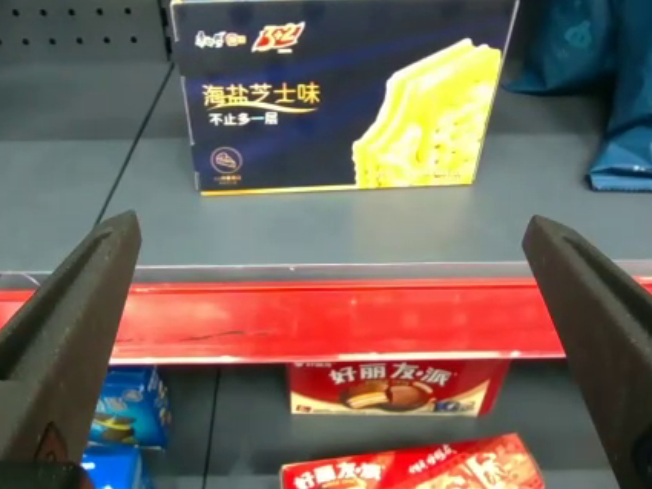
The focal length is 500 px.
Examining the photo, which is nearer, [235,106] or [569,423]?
[235,106]

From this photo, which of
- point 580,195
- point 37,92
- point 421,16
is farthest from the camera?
point 37,92

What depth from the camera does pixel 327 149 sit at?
269 mm

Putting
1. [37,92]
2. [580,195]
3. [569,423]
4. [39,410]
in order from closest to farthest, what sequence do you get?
1. [39,410]
2. [580,195]
3. [37,92]
4. [569,423]

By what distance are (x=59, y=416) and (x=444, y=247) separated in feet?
0.658

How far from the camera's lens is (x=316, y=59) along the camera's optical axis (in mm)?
240

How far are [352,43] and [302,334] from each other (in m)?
0.141

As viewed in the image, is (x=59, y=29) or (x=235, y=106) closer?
(x=235, y=106)

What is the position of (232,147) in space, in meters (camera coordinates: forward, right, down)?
(0.264, -0.050, -0.051)

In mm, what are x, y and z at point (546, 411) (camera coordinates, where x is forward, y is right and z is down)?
(628, 271, 206)

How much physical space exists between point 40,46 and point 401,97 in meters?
0.358

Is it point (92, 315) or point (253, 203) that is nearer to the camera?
point (92, 315)

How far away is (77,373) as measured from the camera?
85 millimetres

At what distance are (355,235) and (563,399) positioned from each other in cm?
51.9

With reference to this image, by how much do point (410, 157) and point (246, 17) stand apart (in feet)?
0.366

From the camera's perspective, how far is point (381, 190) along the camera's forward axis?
0.940 ft

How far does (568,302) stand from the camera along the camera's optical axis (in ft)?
0.352

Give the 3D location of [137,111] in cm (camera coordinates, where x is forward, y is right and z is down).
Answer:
(36.3, -14.0, -9.9)

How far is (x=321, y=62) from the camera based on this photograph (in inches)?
9.48

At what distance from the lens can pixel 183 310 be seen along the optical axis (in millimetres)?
236

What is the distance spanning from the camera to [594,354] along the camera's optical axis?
0.097 meters

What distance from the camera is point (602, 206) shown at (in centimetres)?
28.0

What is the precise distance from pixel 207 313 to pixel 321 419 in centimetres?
41.7
